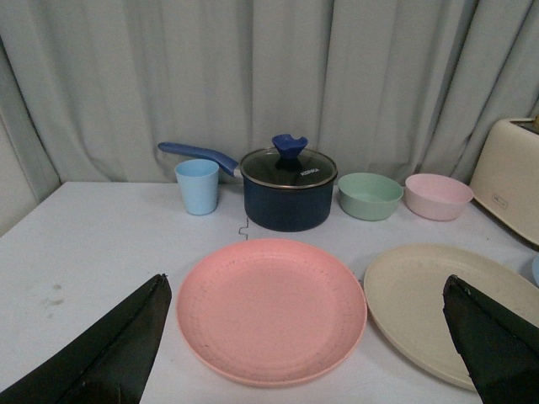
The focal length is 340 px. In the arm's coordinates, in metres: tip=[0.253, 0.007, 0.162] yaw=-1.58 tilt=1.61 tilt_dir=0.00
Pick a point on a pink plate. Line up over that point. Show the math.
Pink plate: at (271, 307)
Spot straight below the gripper: below the image
Offset right in the image ≈ 0.003 m
Offset up in the image ≈ 0.242 m
Image right, in the arm's axes = (cos(yaw), sin(yaw)) = (cos(-1.58), sin(-1.58)) = (-0.009, -1.000)
Image up, in the arm's axes = (-sin(yaw), cos(yaw)) = (1.000, -0.009)
Move = offset right * image right + offset up * image up = 0.003 * (-0.009, -1.000) + 0.242 * (1.000, -0.009) = (0.242, -0.005) m
Goal = tip + move = (0.253, 0.007) + (0.242, -0.005) = (0.495, 0.002) m
Length of the move = sqrt(0.242^2 + (-0.005)^2) = 0.242 m
Lined up before the move (within 0.02 m)? 0.242 >= 0.02, so no
